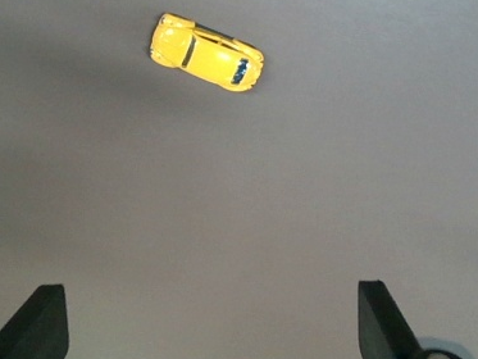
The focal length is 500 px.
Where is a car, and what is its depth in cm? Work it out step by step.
Position in the image: (206, 54)
Edges: (153, 34), (260, 74)
Apparent size = sqrt((260 - 153)**2 + (74 - 34)**2) = 114 px
Physical size ~ 10.1 cm
Distance = focal length * physical size / apparent size = 500 * 10.1 / 114 = 44.3 cm
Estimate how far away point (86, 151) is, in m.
0.50
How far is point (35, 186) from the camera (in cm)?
50.6
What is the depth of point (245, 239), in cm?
52.3
